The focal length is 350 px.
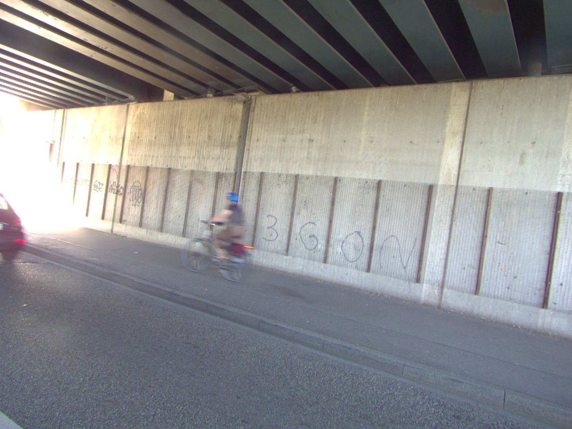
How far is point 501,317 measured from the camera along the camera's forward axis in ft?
21.8

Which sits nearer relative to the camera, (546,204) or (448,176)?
(546,204)

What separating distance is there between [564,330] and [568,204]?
6.92ft

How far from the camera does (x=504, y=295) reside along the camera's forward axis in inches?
262

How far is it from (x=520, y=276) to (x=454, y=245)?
1211mm

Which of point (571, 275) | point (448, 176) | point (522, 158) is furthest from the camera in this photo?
point (448, 176)

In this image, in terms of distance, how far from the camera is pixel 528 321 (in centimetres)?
645

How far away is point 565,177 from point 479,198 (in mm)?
1337

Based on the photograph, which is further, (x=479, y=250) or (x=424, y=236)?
(x=424, y=236)

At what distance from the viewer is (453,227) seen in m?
7.19

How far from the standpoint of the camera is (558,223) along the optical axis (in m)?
6.33

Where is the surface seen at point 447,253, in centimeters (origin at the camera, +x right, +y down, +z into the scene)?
(325, 76, 720)

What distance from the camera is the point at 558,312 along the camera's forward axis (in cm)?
625

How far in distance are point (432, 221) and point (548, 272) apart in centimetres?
211

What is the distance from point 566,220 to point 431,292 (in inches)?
102

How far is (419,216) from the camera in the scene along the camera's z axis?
750 centimetres

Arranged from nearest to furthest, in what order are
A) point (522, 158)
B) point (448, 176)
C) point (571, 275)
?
point (571, 275) → point (522, 158) → point (448, 176)

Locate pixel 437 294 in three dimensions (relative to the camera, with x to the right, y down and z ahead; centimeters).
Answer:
(307, 157, 726)

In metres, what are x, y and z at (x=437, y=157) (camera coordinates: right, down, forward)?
(3.13, -1.13, 7.43)

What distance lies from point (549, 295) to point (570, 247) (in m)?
0.87

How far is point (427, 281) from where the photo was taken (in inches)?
290

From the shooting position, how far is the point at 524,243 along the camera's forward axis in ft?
21.6

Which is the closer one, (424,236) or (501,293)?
(501,293)
